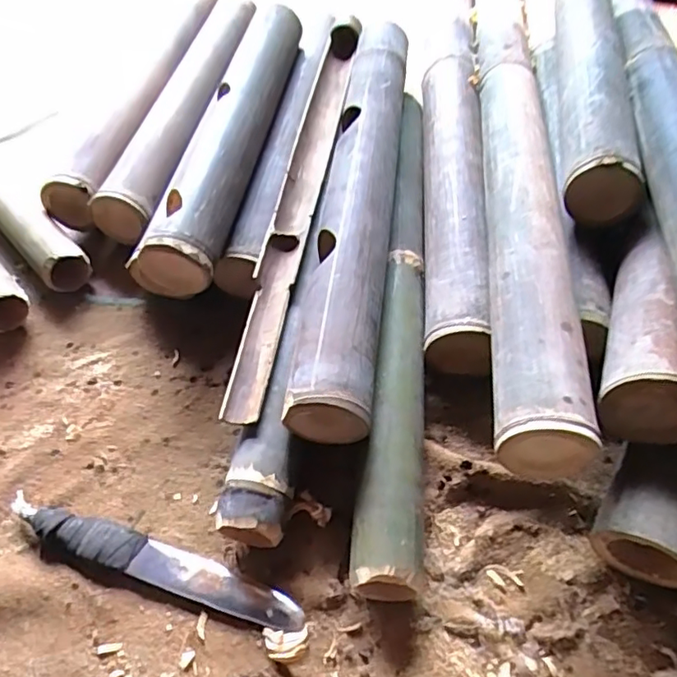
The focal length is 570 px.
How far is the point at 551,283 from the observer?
0.477m

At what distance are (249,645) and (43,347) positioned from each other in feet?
1.293

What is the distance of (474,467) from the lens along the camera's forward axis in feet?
1.666

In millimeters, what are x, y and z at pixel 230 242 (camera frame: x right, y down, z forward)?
(-115, -102, 607)

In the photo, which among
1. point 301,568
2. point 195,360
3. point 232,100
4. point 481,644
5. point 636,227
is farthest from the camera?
point 232,100

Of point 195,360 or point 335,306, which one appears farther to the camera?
point 195,360

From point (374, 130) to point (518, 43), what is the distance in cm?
29.0

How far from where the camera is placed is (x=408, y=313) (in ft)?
1.898

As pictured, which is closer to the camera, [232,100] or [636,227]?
[636,227]

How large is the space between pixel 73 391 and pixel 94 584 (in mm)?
208

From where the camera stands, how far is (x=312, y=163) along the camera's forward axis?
718 millimetres

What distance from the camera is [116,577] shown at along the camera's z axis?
0.485 metres

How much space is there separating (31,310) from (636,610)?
0.673 metres

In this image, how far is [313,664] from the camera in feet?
1.461

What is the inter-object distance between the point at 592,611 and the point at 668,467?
0.129 meters

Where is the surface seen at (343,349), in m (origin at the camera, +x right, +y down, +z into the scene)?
(0.005, 0.010, 0.489)

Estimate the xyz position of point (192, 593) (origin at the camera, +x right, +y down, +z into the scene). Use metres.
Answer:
(-0.122, 0.214, 0.478)

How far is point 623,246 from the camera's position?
55.9cm

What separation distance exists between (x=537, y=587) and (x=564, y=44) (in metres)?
0.657

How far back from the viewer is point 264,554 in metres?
0.495

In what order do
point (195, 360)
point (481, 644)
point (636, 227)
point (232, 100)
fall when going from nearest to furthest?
point (481, 644)
point (636, 227)
point (195, 360)
point (232, 100)

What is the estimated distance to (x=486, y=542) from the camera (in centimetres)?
48.4

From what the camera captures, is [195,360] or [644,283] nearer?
[644,283]
